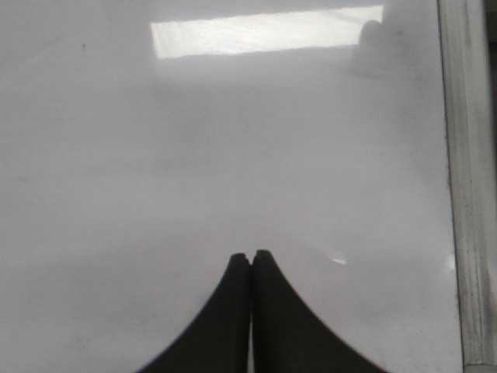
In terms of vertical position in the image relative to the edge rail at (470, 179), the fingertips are further down.
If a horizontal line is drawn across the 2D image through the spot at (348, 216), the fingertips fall below it.
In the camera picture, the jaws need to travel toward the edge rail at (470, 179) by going up.
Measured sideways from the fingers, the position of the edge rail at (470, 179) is 97 mm to the right.
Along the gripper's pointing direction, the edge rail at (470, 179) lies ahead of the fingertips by 59 mm.
